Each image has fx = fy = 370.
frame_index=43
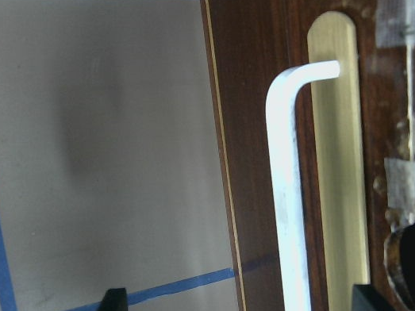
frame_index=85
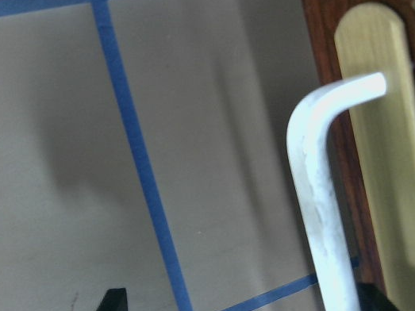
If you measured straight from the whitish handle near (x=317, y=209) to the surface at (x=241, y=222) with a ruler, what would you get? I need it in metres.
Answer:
The surface at (x=241, y=222) lies at a distance from the whitish handle near (x=317, y=209) of about 0.146 m.
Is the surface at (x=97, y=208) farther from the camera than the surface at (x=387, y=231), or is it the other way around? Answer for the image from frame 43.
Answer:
Between the surface at (x=97, y=208) and the surface at (x=387, y=231), the one lying at greater depth is the surface at (x=97, y=208).
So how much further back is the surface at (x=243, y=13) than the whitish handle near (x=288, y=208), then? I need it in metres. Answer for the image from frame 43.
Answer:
Along the optical axis, the surface at (x=243, y=13) lies beyond the whitish handle near (x=288, y=208) by 0.081 m.
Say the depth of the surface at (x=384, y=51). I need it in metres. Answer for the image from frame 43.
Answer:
In camera coordinates, the surface at (x=384, y=51) has a depth of 0.139 m.
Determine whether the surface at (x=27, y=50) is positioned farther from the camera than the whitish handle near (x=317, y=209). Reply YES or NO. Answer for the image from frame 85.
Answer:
YES
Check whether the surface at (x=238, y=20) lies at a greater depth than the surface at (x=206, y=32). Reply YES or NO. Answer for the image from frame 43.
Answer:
NO
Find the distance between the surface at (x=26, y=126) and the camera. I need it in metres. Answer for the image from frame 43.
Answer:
Measured from the camera, the surface at (x=26, y=126) is 0.261 m away.
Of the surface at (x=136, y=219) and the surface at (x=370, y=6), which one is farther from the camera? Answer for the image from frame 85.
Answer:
As for the surface at (x=370, y=6) and the surface at (x=136, y=219), the farther away is the surface at (x=136, y=219).
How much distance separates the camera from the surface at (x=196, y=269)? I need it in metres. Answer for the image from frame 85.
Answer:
The surface at (x=196, y=269) lies at roughly 0.267 m from the camera.
